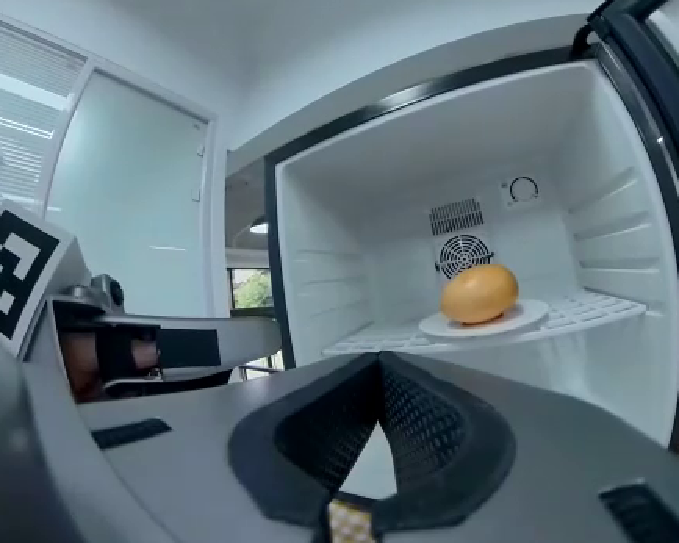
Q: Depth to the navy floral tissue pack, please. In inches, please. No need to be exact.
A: navy floral tissue pack not found
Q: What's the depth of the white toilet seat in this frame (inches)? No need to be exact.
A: not in the image
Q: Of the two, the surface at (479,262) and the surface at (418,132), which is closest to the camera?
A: the surface at (418,132)
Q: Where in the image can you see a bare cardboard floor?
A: bare cardboard floor not found
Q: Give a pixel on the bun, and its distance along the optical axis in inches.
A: (479,294), 9 in
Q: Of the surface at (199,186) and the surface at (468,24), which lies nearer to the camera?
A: the surface at (468,24)
